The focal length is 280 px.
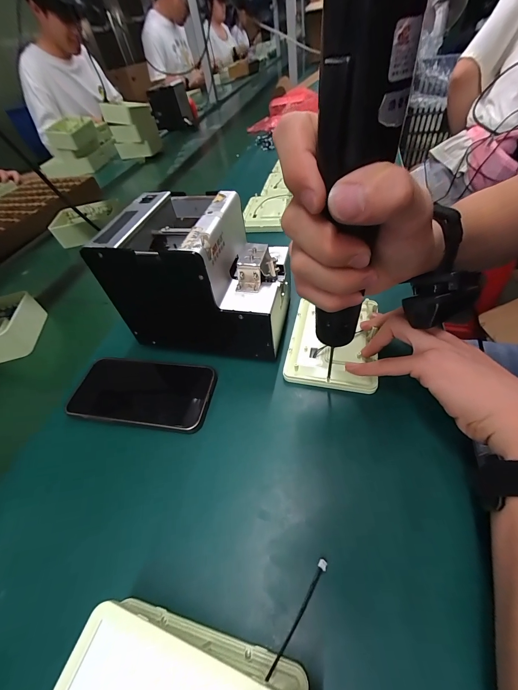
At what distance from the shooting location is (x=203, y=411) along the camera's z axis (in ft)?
0.958

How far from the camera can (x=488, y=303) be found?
2.904 feet

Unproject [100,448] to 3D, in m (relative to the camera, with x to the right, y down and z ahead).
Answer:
(-0.166, 0.109, 0.289)

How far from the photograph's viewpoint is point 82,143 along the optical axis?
0.933 metres

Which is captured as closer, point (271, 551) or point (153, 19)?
point (271, 551)

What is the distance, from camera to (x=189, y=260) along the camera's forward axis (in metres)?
0.240

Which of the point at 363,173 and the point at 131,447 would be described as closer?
the point at 363,173

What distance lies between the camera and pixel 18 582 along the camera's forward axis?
0.220 m

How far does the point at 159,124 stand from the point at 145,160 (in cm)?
34.4

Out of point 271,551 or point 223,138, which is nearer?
point 271,551

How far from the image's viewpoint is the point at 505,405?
0.191m

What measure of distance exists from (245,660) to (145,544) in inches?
4.14

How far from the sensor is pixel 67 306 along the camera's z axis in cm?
49.3

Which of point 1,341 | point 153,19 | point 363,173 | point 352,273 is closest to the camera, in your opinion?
point 363,173

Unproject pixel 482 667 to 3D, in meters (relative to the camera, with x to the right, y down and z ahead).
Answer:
(0.127, 0.183, 0.157)

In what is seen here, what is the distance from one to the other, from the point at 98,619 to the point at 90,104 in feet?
6.336

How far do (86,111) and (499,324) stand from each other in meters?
1.951

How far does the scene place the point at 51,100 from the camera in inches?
44.97

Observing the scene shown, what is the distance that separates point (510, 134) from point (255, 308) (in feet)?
2.866

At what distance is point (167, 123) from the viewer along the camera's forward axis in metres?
1.185

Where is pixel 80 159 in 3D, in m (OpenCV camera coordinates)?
(-0.619, -0.643, 0.958)

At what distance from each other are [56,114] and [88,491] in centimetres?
159.1

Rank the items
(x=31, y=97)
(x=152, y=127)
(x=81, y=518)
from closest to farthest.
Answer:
1. (x=81, y=518)
2. (x=152, y=127)
3. (x=31, y=97)
